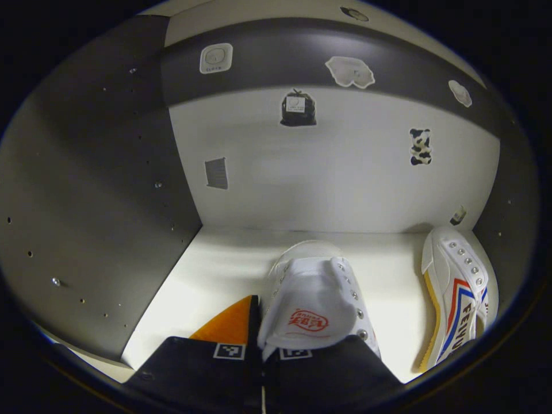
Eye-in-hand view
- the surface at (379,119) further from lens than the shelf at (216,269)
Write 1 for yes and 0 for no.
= 0
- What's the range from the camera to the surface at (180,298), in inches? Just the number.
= 6.3
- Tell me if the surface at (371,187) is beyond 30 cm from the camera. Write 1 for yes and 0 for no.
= 0
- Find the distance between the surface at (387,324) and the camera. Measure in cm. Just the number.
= 11.7
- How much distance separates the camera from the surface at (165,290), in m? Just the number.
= 0.166
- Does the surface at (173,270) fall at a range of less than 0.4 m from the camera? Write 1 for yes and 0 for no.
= 1
